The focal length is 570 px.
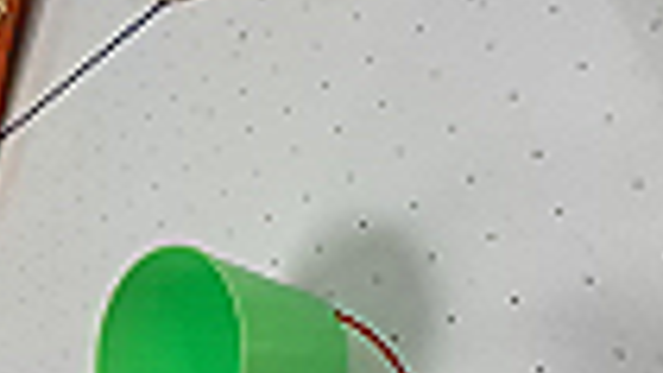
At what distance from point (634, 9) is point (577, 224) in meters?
0.078

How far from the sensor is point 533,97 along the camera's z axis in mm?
217

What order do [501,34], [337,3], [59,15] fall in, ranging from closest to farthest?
[501,34] < [337,3] < [59,15]

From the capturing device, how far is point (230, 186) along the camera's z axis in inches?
11.83

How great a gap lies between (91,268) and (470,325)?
9.95 inches

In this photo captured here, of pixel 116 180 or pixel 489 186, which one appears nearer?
pixel 489 186

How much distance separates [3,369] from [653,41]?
0.433m

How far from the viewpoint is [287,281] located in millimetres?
264

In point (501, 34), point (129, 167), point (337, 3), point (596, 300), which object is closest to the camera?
point (596, 300)

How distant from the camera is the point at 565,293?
19.4 cm

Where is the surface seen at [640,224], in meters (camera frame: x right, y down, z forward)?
(0.099, 0.012, 0.186)

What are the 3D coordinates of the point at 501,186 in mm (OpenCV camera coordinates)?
(63, 0, 216)

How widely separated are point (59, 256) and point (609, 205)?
339 millimetres

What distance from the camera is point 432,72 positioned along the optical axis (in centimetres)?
24.6

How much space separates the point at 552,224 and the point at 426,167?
0.182ft

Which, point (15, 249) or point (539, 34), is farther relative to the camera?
point (15, 249)

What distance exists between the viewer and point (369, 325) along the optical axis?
0.234m

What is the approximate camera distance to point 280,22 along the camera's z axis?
1.009ft

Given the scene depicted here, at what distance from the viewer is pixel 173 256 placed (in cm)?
20.4

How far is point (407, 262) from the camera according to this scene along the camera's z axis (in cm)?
23.1

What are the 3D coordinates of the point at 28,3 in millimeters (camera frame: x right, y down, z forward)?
(-264, -160, 495)

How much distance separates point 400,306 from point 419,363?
23mm

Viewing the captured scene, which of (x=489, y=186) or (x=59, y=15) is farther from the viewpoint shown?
(x=59, y=15)
